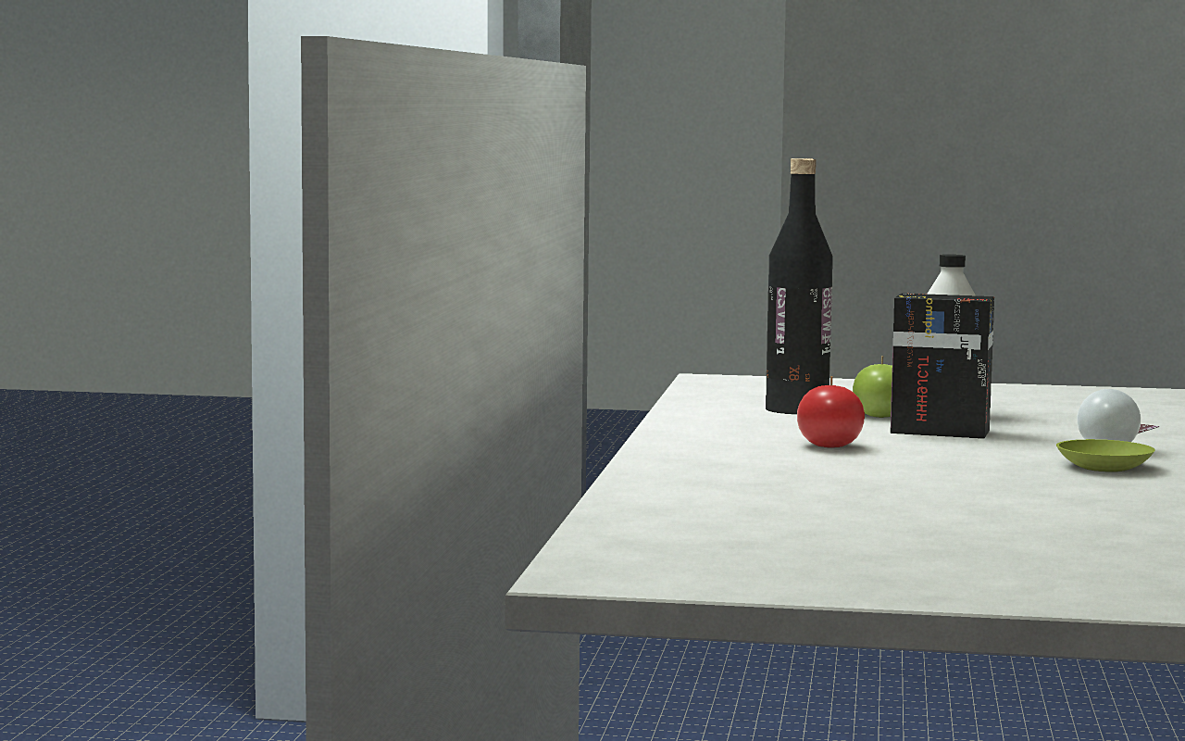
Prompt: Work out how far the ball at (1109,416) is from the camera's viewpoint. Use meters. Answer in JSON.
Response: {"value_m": 2.2}

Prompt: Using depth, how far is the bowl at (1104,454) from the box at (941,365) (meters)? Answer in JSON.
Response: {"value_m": 0.2}

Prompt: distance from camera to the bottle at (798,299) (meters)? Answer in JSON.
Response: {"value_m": 2.4}

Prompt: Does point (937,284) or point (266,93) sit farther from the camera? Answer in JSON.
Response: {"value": "point (266,93)"}

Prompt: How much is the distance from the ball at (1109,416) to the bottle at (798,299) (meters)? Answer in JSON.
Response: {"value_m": 0.4}

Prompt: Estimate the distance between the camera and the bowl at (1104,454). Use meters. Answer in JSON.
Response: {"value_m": 2.1}

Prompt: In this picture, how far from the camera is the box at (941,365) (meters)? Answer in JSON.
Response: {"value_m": 2.3}

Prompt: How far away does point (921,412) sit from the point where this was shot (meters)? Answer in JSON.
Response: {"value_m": 2.3}

